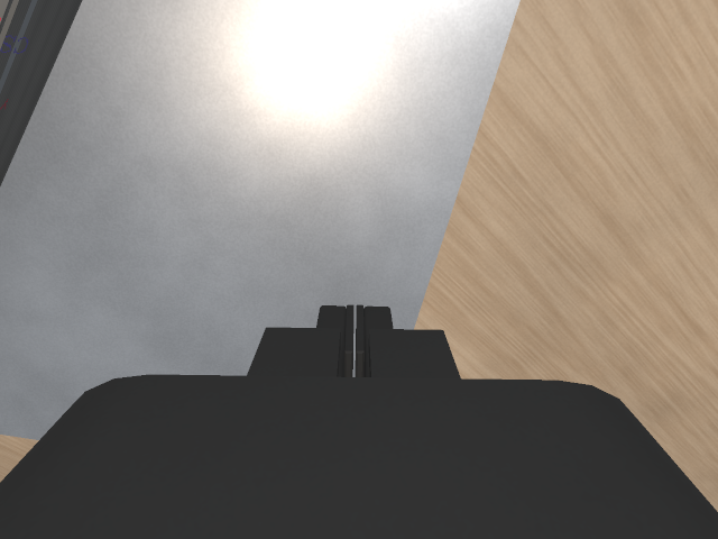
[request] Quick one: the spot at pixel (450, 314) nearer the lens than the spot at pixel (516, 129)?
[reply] no
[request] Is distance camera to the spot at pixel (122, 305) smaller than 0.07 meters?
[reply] no
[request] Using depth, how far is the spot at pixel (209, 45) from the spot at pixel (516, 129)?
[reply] Roughly 0.087 meters in a straight line.
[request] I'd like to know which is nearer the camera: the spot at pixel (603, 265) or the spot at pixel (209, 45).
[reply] The spot at pixel (209, 45) is nearer.
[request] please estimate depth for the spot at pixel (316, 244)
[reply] 0.129 meters, roughly.
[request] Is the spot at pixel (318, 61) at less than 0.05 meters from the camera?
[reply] no
